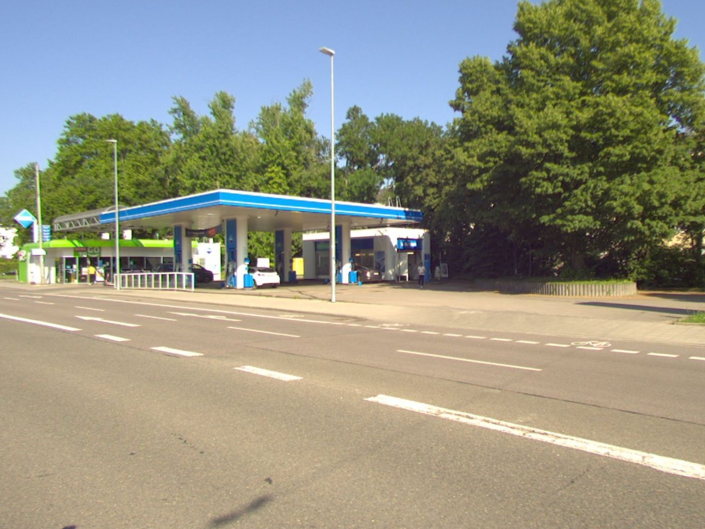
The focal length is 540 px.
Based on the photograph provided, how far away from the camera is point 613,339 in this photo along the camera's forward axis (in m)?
11.7

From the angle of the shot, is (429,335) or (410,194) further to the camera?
(410,194)

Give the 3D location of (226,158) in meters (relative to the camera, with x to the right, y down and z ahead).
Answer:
(-14.52, -11.96, 64.56)

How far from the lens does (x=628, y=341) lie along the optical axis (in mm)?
11451

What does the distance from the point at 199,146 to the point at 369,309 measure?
49.7 metres

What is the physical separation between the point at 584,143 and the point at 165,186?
66.7 m

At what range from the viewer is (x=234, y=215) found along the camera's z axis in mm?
34561

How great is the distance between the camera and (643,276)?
1346 inches

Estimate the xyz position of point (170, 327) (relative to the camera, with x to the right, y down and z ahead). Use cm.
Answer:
(-482, 162, 1498)

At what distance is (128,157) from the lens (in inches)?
3162

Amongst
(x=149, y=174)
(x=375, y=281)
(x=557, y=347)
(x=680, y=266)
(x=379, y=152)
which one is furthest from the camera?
(x=149, y=174)

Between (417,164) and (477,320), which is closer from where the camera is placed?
(477,320)

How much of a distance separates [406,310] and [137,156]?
73.6 meters

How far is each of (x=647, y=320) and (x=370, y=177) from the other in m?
45.4

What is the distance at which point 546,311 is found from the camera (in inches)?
683

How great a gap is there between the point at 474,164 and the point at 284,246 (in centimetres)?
2423

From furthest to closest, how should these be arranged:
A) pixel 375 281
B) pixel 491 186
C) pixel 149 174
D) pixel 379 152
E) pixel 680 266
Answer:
pixel 149 174 > pixel 379 152 > pixel 375 281 > pixel 680 266 > pixel 491 186

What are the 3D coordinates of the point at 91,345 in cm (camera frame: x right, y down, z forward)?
(-514, 156, 1130)

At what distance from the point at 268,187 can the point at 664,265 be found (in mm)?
42915

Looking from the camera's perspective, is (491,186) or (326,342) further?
(491,186)

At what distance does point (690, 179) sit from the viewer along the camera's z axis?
80.9 feet

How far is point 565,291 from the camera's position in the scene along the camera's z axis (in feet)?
88.1

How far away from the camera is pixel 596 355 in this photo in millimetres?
9483
